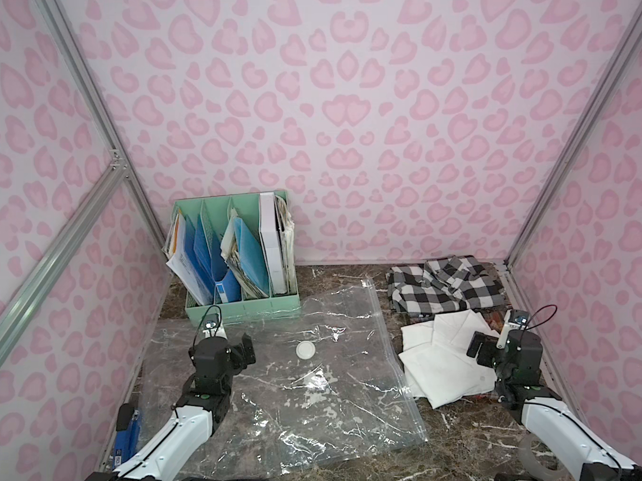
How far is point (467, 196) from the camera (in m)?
1.080
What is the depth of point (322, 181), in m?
1.043
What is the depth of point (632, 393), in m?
0.798
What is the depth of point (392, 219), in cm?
114.5
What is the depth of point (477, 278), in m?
1.133
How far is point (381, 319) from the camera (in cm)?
107.0
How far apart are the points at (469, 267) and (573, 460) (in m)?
0.781
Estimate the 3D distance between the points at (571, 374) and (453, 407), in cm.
38.0
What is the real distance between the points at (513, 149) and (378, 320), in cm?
60.2
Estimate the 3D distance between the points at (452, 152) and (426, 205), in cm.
17.7
